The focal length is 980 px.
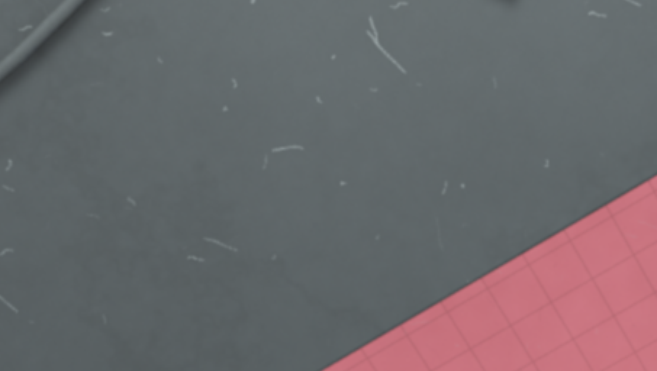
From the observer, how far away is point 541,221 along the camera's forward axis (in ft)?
1.212

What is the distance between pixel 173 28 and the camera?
0.353 metres

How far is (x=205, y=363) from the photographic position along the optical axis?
0.383m

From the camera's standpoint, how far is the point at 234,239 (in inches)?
14.62

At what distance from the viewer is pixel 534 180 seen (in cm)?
36.6

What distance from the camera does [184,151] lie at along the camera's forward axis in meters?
0.363

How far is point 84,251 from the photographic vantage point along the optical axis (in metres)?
0.372

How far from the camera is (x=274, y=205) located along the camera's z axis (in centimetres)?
36.8

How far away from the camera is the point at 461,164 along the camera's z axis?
1.196 ft
